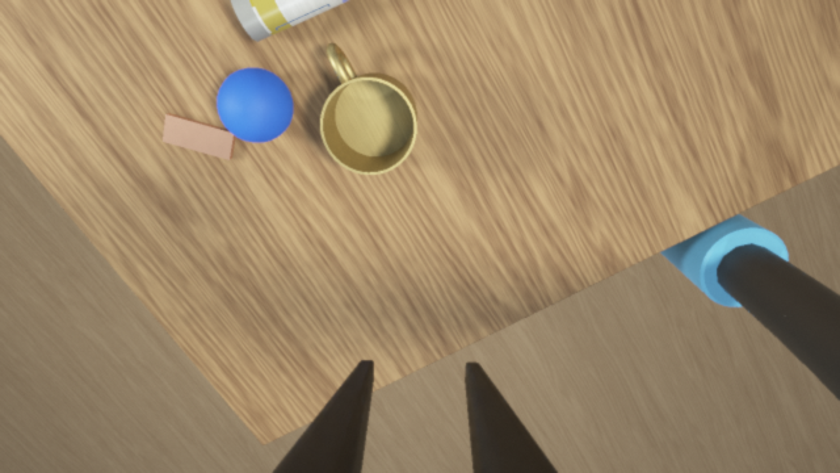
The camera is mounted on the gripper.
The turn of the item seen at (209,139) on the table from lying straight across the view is 16 deg.
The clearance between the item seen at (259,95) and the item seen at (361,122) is 32 mm.
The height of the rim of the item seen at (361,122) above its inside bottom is 64 mm.
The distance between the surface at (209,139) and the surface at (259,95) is 100 mm.
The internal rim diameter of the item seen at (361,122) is 78 mm.
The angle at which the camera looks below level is 70 deg.
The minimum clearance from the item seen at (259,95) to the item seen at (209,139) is 17 mm.
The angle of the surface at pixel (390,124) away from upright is 90 deg.
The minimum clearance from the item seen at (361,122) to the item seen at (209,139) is 98 mm.
